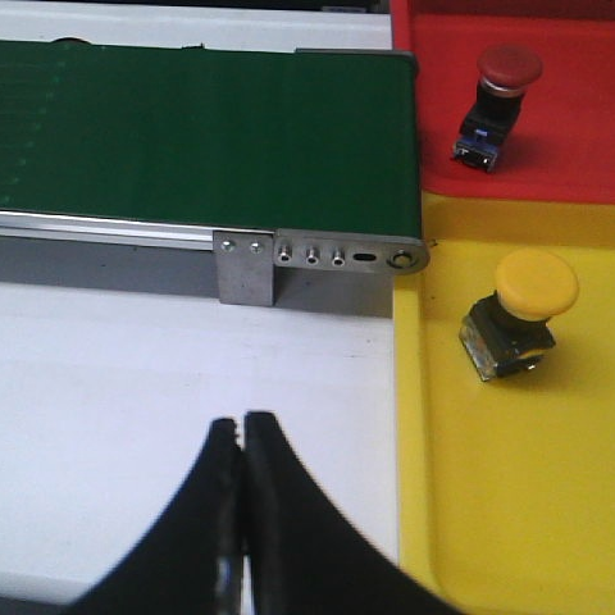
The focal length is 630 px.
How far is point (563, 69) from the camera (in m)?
0.499
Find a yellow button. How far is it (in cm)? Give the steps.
Pixel: (536, 282)
Edges: (497, 295), (573, 270)
Size in the image = √((573 − 497)² + (295 − 270)²) = 80 px
True size ≈ 3.7 cm
Distance = focal length × true size ÷ size in the image = 630 × 3.7 ÷ 80 = 29.1 cm
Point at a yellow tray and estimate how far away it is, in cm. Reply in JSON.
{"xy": [527, 467], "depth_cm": 32.5}
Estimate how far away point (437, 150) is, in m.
0.454
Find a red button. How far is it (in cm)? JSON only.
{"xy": [506, 64], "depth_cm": 38.5}
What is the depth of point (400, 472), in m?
0.303
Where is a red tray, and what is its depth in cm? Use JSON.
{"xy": [578, 146], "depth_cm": 45.0}
